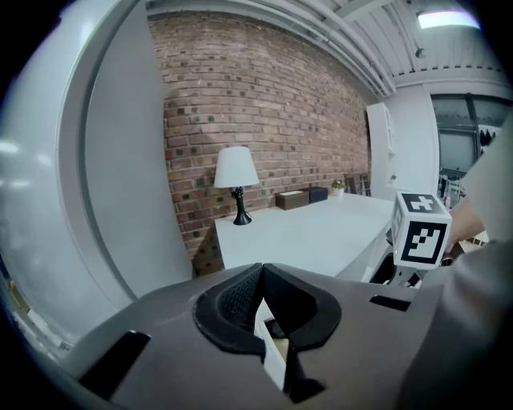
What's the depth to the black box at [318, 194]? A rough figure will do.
82 cm.

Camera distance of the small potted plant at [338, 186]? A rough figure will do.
91 cm.

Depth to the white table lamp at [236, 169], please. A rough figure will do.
48 cm.

